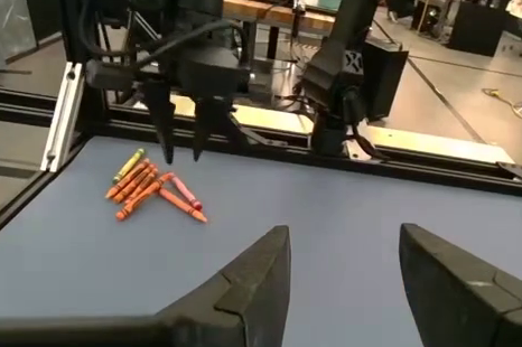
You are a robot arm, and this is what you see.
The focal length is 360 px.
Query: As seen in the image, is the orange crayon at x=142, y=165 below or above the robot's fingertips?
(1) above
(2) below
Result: (1) above
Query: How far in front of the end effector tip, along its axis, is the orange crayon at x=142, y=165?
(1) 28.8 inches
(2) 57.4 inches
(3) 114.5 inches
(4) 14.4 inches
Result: (4) 14.4 inches
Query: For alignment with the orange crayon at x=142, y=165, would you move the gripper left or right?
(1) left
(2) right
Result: (1) left
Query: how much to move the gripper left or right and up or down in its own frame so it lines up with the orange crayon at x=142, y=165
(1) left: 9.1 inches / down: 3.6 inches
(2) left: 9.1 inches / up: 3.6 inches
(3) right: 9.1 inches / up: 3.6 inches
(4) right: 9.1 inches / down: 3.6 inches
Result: (1) left: 9.1 inches / down: 3.6 inches
